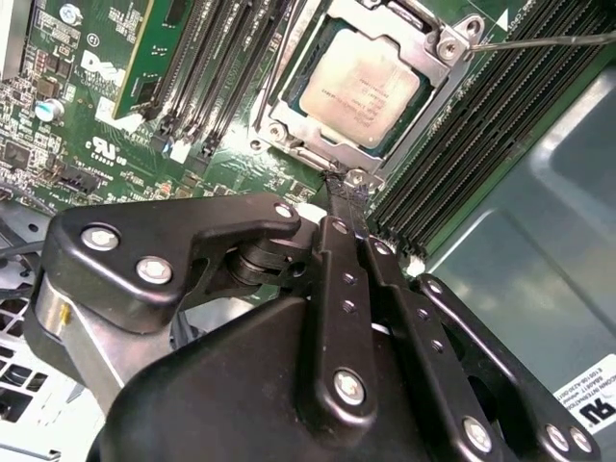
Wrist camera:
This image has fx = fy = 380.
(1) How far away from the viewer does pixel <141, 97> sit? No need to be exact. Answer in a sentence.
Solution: The depth is 16 cm.
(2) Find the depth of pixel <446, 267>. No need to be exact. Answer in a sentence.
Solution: It's about 21 cm away.
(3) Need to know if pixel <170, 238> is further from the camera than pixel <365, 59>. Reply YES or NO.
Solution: NO
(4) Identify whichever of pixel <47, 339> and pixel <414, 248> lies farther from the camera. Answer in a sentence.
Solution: Pixel <414, 248> lies farther out.
